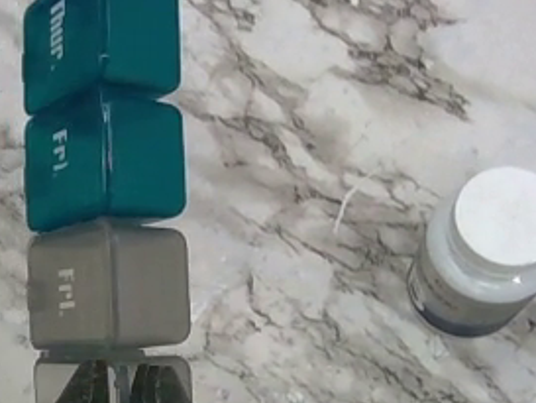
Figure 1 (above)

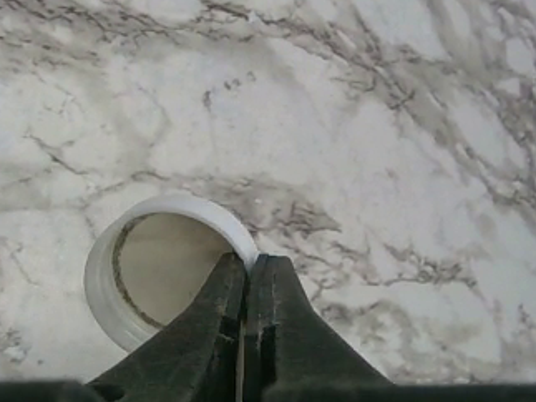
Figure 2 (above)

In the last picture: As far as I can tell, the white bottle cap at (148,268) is 15.9 cm from the camera.
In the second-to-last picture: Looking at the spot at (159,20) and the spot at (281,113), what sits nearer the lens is the spot at (159,20).
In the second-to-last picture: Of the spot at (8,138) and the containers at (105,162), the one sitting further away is the spot at (8,138).
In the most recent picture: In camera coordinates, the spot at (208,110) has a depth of 33.3 cm.
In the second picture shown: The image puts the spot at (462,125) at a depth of 49.6 cm.
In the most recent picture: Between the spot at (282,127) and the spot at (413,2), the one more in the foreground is the spot at (282,127).
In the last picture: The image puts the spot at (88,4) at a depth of 29.8 cm.
